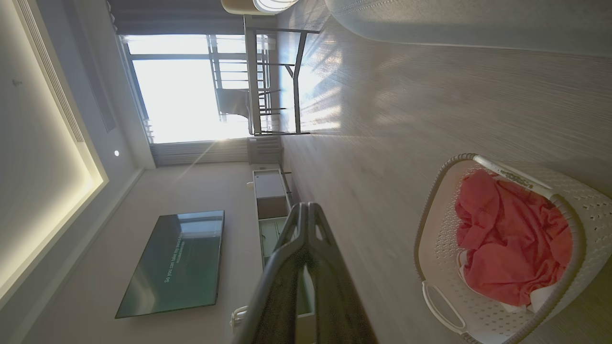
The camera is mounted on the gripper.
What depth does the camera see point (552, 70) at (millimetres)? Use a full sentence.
Point (552, 70) lies at roughly 356 millimetres from the camera.
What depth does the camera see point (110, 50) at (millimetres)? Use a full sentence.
Point (110, 50) lies at roughly 3081 millimetres from the camera.
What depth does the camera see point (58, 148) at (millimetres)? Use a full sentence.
Point (58, 148) lies at roughly 2501 millimetres from the camera.
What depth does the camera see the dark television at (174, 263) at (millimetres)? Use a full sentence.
The dark television at (174, 263) lies at roughly 2342 millimetres from the camera.
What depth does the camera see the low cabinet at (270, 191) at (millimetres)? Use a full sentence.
The low cabinet at (270, 191) lies at roughly 2623 millimetres from the camera.
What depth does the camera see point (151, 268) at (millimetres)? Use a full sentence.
Point (151, 268) lies at roughly 2282 millimetres from the camera.
